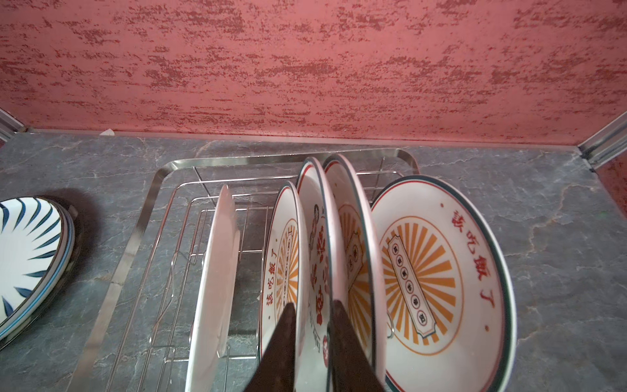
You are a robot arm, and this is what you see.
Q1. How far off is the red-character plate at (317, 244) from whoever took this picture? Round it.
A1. The camera is 16 centimetres from the red-character plate at (317, 244).

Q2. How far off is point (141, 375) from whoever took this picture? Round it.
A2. The camera is 25 centimetres from point (141, 375).

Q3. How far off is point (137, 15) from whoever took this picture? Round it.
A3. The camera is 30 centimetres from point (137, 15).

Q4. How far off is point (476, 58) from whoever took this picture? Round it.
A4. The camera is 31 centimetres from point (476, 58).

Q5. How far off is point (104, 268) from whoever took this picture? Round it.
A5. The camera is 32 centimetres from point (104, 268).

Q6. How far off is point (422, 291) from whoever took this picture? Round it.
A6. The camera is 19 centimetres from point (422, 291).

